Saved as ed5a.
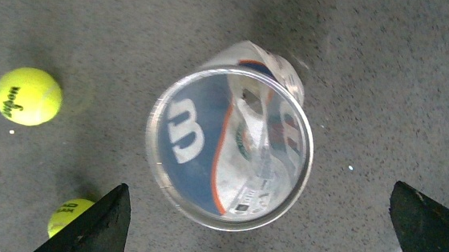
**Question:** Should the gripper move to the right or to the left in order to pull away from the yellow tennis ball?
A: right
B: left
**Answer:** A

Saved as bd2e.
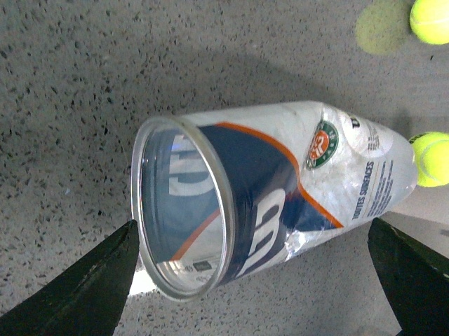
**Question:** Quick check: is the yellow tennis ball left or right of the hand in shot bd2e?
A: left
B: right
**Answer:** B

